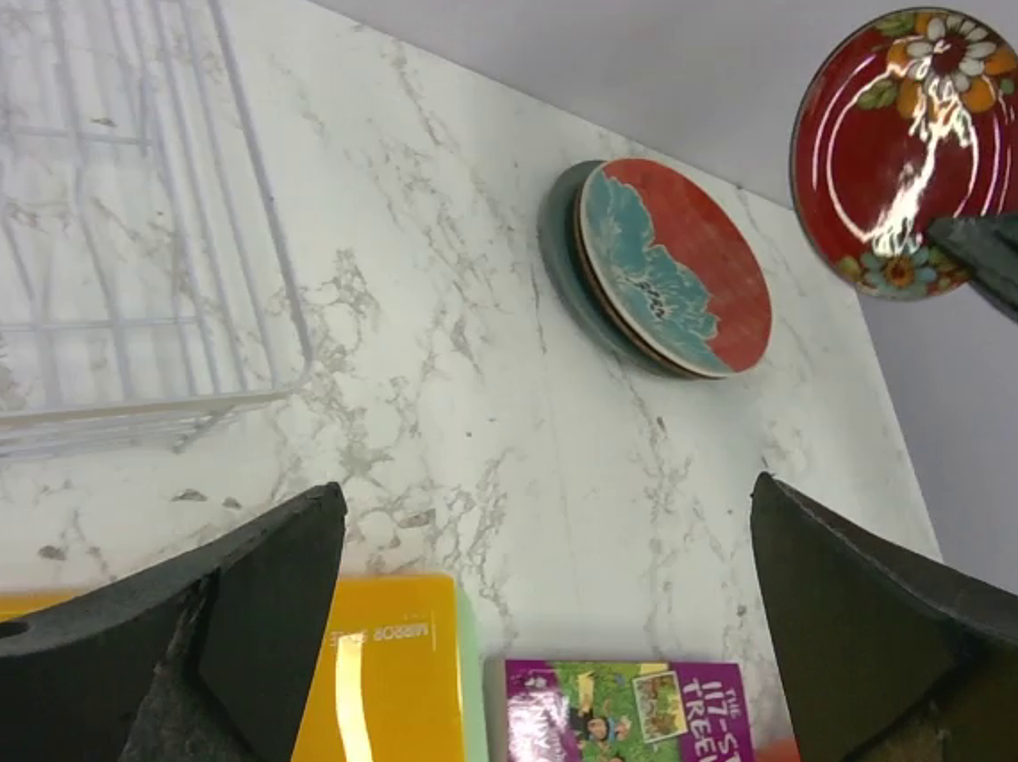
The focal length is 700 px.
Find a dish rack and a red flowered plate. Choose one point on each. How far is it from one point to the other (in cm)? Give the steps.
Dish rack: at (136, 298), depth ≈ 37.4 cm
Red flowered plate: at (918, 129), depth ≈ 40.7 cm
Difference across the image ≈ 45.2 cm
Depth difference = 40.7 − 37.4 = 3.3 cm
Total distance = √(difference across the image² + depth difference²) = √(45.2² + 3.3²) = 45.3 cm
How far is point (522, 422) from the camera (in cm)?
49.7
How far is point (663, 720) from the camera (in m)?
0.441
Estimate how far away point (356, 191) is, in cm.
48.6
